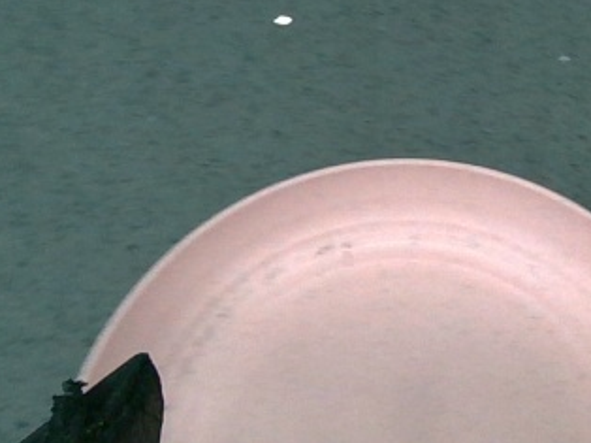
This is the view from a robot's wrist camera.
Query: Estimate how far from the lens the spot at (379, 417) is. (Unit: millimeters)
Result: Around 270 millimeters.
Query: Along the viewing direction, how far away is the spot at (490, 219)? (Unit: millimeters)
Result: Around 290 millimeters.
Query: Distance between the spot at (294, 27) and the spot at (558, 425) please
(Unit: millimeters)
Result: Around 236 millimeters.
Query: How far does the spot at (40, 178) sit from the spot at (490, 219)? (Unit: millimeters)
Result: Around 205 millimeters.
Query: What's the z-distance of the spot at (294, 27) from the camera? (Unit: millimeters)
Result: Around 390 millimeters.
